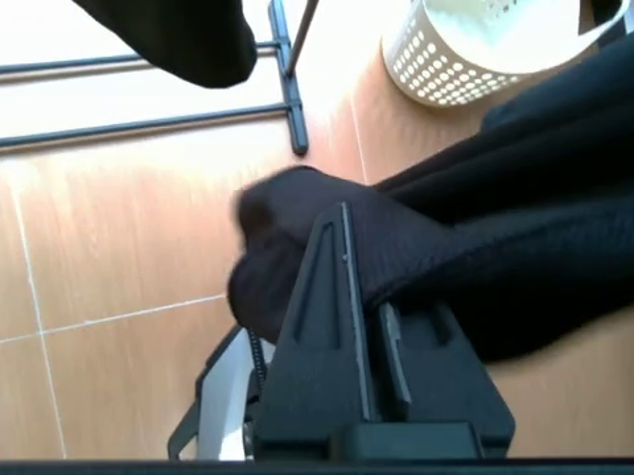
1. What's the camera's distance to the point at (427,108)?
(a) 121cm
(b) 80cm
a
2. Can you estimate how far the point at (460,73) is from the point at (264,74)?
(a) 141cm
(b) 83cm
(c) 49cm
c
3. Tell me the distance from the viewpoint to the point at (518,52).
(a) 112cm
(b) 238cm
a
